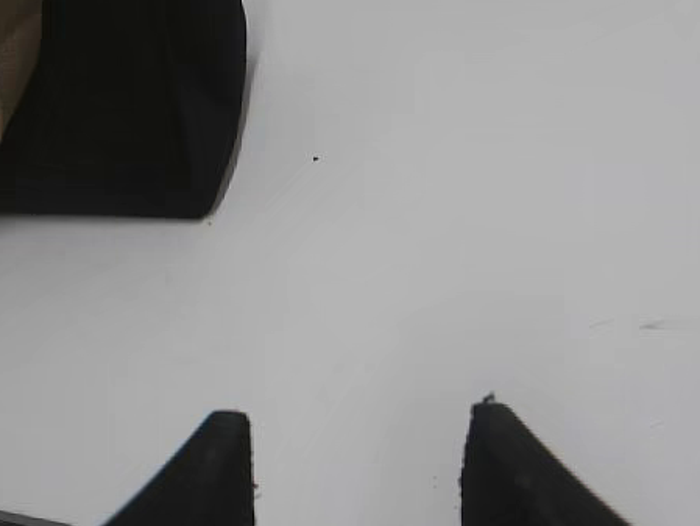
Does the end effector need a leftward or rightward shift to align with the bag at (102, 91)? Left.
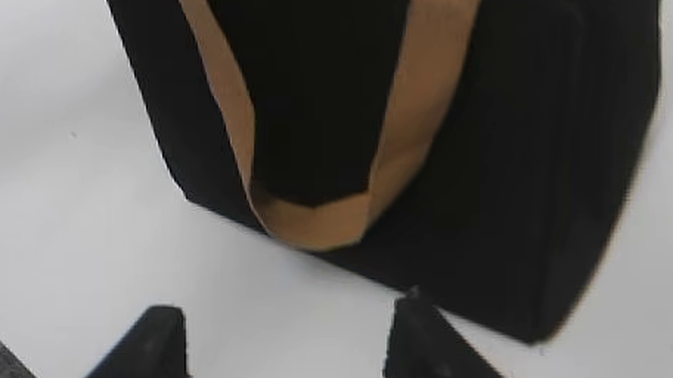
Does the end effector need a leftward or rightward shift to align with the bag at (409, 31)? Right.
